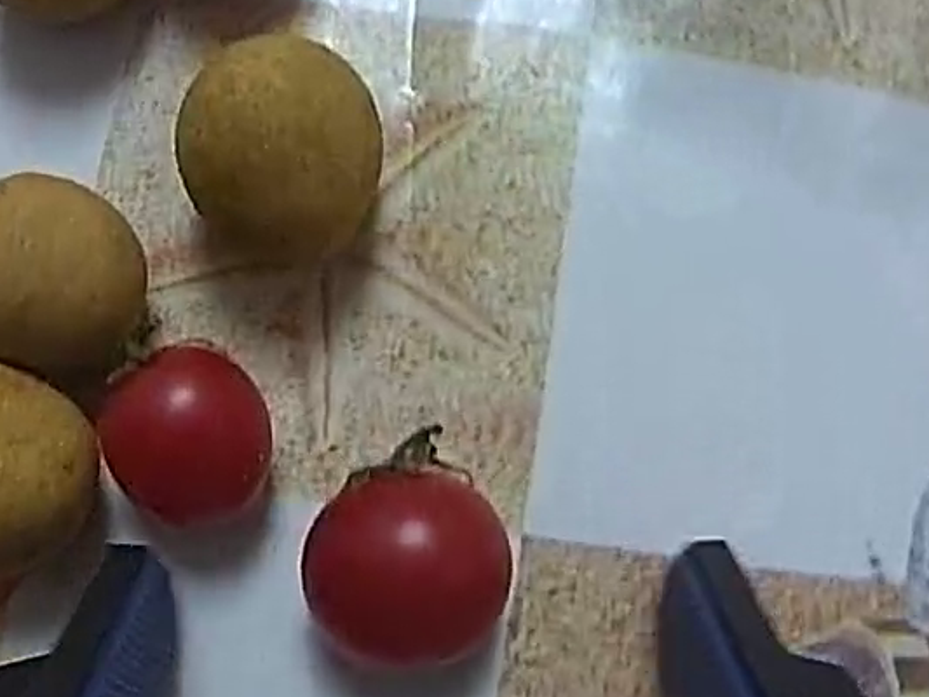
Teleop here, how wide is the stemmed red tomato at (405, 570) so I can set the jaws? 2.3 cm
